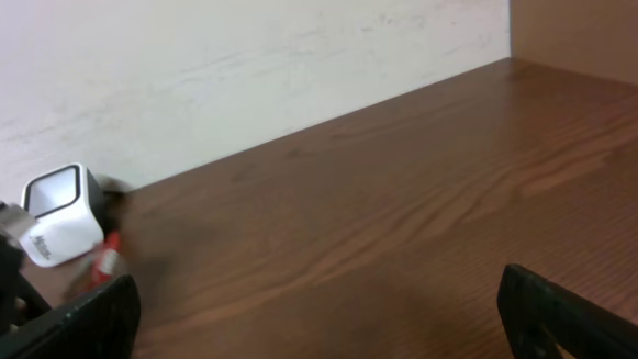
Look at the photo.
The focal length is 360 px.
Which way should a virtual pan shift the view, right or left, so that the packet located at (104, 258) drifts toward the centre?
Left

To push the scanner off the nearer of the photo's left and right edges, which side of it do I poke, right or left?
Right

